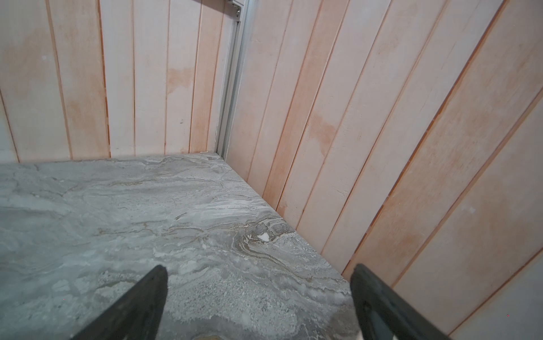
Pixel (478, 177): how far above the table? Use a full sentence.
Pixel (478, 177) is 20.0 centimetres above the table.
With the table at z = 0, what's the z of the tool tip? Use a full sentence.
The tool tip's height over the table is 15.2 centimetres.
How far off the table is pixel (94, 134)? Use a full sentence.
Measured up from the table, pixel (94, 134) is at 3.4 centimetres.
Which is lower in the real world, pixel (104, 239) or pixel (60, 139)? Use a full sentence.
The one that's lower is pixel (104, 239).
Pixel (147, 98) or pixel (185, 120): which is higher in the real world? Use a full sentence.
Of pixel (147, 98) and pixel (185, 120), pixel (147, 98) is higher.
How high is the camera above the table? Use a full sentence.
The lens's height over the table is 23.5 centimetres.
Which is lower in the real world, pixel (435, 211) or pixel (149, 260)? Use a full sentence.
The one that's lower is pixel (149, 260).
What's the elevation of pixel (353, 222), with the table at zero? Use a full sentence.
Measured up from the table, pixel (353, 222) is at 6.1 centimetres.
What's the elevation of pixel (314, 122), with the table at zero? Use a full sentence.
Pixel (314, 122) is 18.3 centimetres above the table.
